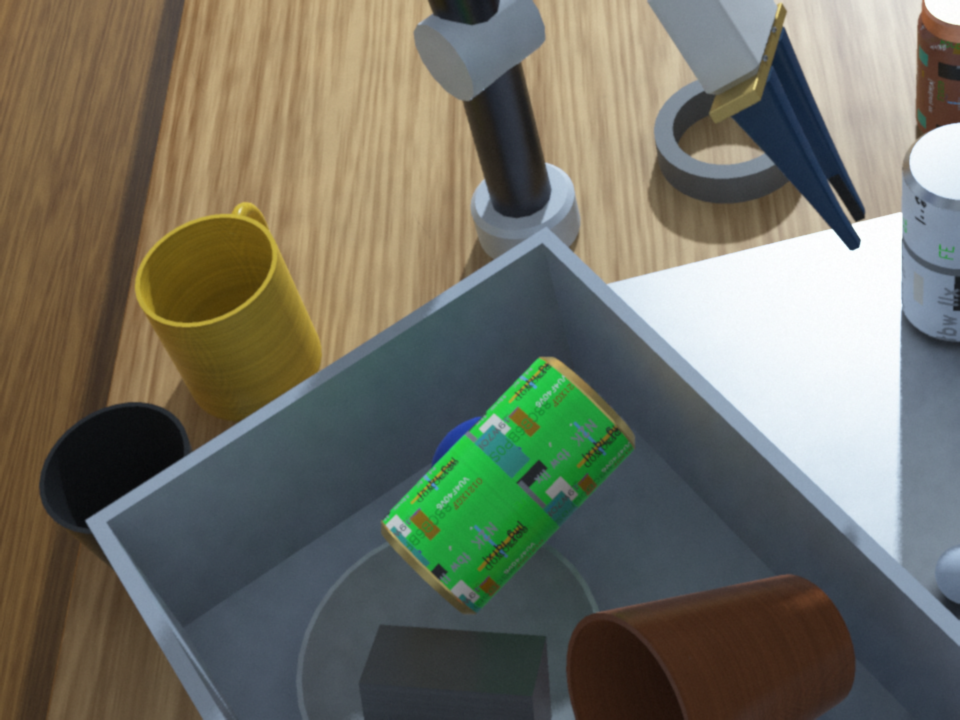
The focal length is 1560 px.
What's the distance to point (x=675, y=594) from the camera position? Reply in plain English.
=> The scene depth at point (x=675, y=594) is 860 mm.
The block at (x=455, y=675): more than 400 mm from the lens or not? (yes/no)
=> Yes
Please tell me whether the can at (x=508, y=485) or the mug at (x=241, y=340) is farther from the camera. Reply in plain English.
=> When the can at (x=508, y=485) and the mug at (x=241, y=340) are compared by camera distance, the farther is the mug.
